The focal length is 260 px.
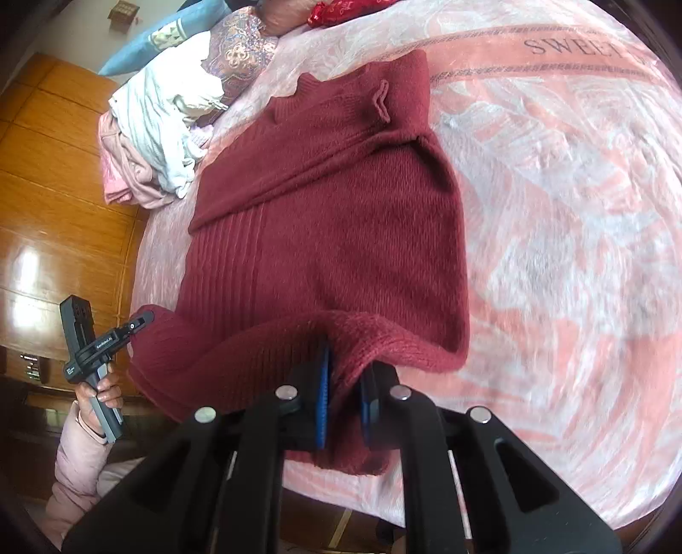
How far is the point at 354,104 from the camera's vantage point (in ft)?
0.895

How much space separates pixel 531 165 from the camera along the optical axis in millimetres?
171

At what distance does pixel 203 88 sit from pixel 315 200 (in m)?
0.502

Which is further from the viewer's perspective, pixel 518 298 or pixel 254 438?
pixel 518 298

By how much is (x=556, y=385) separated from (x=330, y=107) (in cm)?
38.6

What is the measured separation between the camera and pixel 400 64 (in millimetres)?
242

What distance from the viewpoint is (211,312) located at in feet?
1.216

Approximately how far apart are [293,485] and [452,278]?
28.0 cm

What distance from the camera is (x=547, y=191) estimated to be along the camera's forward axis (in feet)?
0.530

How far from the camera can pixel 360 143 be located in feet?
0.848

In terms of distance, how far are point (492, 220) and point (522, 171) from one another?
0.194ft

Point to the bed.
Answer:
(576, 213)

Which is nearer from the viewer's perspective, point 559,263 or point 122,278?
point 559,263

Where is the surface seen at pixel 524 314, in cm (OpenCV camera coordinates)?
(13.6, 2.6, 16.0)

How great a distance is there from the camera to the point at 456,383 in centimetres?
18.0

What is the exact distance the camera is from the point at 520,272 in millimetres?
169

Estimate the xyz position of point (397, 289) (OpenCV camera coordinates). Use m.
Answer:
(0.045, 0.008, 0.215)

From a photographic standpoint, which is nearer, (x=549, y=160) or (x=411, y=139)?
(x=549, y=160)
